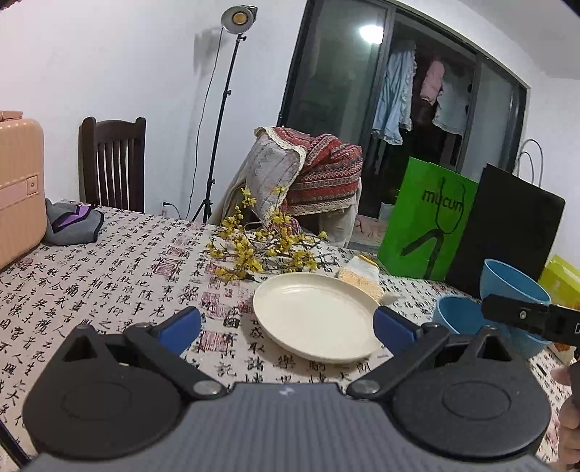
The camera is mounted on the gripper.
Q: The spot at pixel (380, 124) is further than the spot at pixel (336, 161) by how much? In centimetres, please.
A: The depth of the spot at pixel (380, 124) minus the depth of the spot at pixel (336, 161) comes out to 134.4 centimeters.
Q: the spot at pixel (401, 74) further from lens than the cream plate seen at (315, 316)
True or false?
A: True.
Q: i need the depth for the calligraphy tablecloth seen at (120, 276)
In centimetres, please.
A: The calligraphy tablecloth seen at (120, 276) is at a depth of 37.3 centimeters.
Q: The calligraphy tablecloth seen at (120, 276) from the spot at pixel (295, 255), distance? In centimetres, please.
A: From the calligraphy tablecloth seen at (120, 276) to the spot at pixel (295, 255) it is 31.3 centimeters.
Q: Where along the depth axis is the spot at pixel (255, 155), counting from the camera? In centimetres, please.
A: As far as I can tell, the spot at pixel (255, 155) is 105.3 centimeters from the camera.
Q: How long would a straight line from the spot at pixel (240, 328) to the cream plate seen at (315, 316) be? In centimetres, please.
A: The actual distance between the spot at pixel (240, 328) and the cream plate seen at (315, 316) is close to 12.1 centimeters.
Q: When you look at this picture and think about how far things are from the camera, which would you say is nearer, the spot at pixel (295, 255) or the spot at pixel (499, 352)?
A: In the comparison between the spot at pixel (295, 255) and the spot at pixel (499, 352), the closer to the camera is the spot at pixel (499, 352).
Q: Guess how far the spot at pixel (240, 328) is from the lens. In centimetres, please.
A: The camera is separated from the spot at pixel (240, 328) by 34.4 centimeters.
